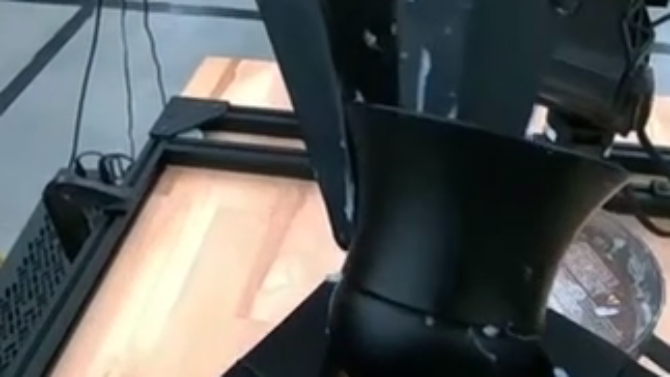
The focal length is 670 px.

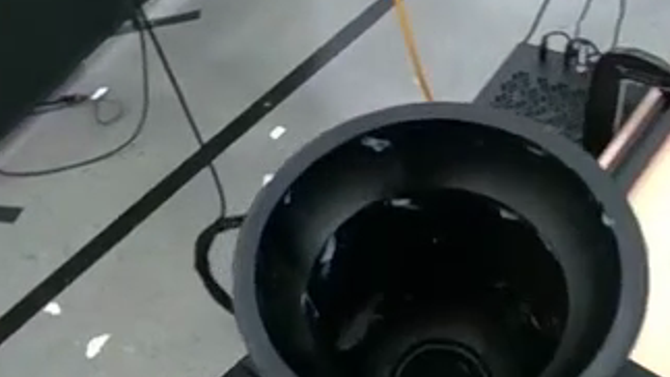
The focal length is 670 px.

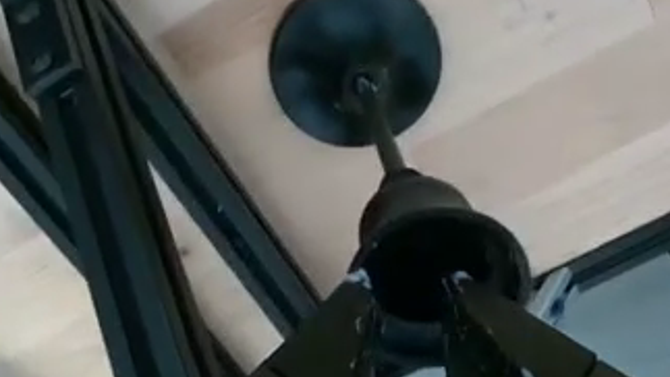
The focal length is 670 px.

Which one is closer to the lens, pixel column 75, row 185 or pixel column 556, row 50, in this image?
pixel column 75, row 185
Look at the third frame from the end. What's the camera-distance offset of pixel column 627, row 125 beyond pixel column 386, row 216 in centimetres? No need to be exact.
~45 centimeters
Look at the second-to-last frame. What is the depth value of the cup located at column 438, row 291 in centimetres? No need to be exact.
~10 centimeters
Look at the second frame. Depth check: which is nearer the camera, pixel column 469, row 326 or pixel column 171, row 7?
pixel column 469, row 326
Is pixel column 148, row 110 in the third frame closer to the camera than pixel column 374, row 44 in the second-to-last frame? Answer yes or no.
yes
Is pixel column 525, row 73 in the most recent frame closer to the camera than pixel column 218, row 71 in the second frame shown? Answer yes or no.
yes
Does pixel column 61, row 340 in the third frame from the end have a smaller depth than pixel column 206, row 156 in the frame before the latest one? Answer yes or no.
yes
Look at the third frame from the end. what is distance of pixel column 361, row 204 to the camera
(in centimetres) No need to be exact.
~8 centimeters
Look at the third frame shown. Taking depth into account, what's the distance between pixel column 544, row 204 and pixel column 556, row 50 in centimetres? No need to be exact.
~7 centimeters
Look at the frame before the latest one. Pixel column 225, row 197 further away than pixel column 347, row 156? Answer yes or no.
yes
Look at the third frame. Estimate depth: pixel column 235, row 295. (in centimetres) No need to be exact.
~32 centimeters
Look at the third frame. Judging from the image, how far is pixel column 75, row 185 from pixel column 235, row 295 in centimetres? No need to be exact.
~12 centimeters
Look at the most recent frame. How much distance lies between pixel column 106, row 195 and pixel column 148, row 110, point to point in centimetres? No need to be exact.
~7 centimeters
